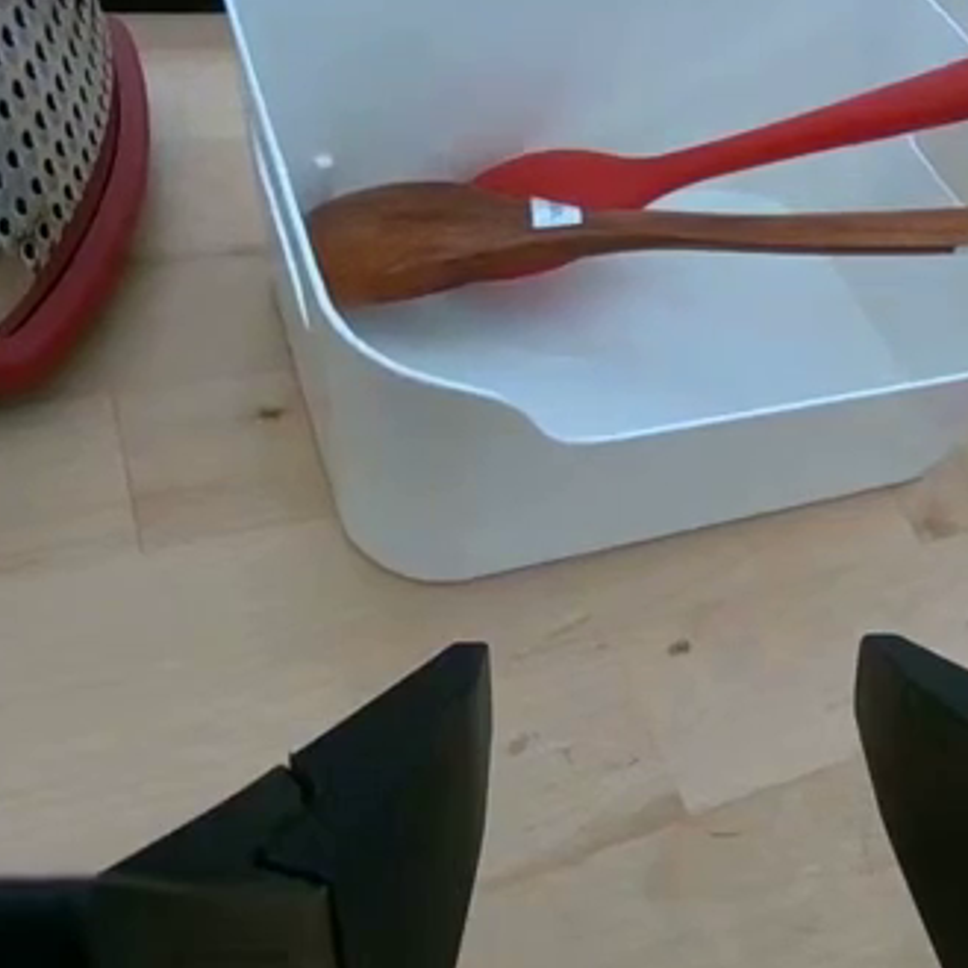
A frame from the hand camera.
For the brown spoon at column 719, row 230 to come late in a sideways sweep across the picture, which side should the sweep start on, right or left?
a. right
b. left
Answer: b
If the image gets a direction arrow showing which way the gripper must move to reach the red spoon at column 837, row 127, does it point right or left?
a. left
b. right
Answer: b
